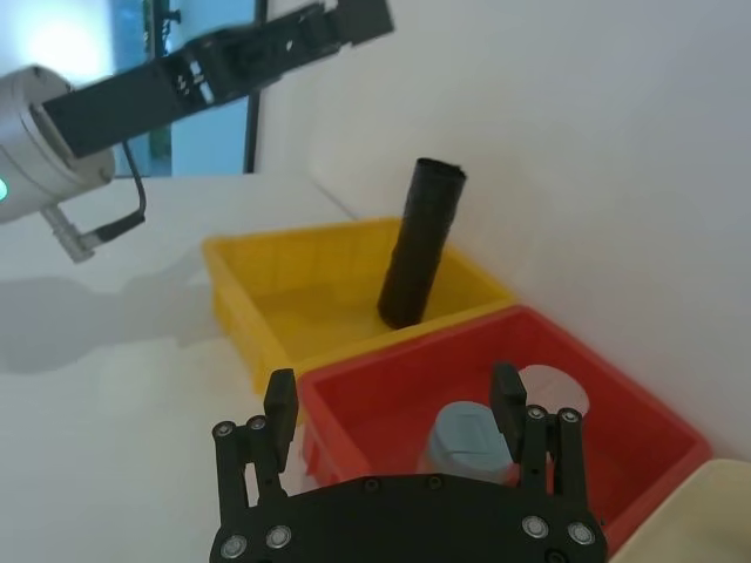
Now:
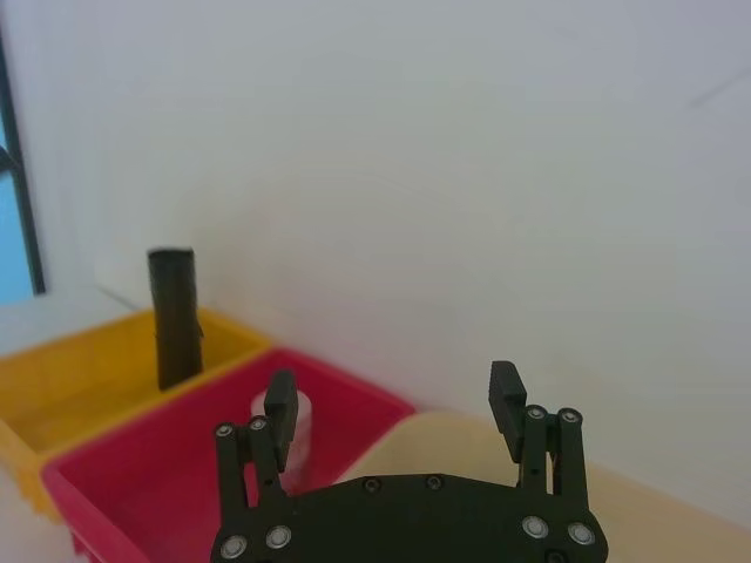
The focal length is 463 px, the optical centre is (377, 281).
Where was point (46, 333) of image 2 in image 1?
[265, 216]
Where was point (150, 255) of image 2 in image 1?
[420, 161]
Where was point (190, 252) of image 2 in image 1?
[461, 172]
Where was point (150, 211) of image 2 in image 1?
[396, 110]
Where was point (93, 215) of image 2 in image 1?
[325, 102]
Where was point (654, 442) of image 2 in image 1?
out of view
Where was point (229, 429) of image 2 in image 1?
on the gripper
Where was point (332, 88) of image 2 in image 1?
out of view
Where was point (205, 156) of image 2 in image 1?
[494, 55]
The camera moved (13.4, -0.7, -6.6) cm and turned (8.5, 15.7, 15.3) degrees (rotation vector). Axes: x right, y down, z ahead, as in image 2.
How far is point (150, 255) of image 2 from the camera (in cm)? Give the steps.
Match in image 1: (420, 161)
Lens distortion: small
Without the rotation = (420, 161) rotated by (-8.5, -15.7, -15.3) degrees = (270, 240)
Disparity in x = 270 - 150 = 120 px
Pixels from centre = 270 - 377 = -107 px
Depth = (focal length * move right - pixels from centre * move ahead) / disparity = (463 * 13.4 - (-107) * (-6.6)) / 120 = (6204.2 - 706.2) / 120 = 5498 / 120 = 45.8 cm
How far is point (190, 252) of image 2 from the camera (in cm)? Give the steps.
Match in image 1: (461, 172)
Lens distortion: small
Without the rotation = (461, 172) rotated by (-8.5, -15.7, -15.3) degrees = (312, 242)
Disparity in x = 312 - 190 = 122 px
Pixels from centre = 312 - 377 = -65 px
Depth = (focal length * move right - pixels from centre * move ahead) / disparity = (463 * 13.4 - (-65) * (-6.6)) / 122 = (6204.2 - 429) / 122 = 5775.2 / 122 = 47.3 cm
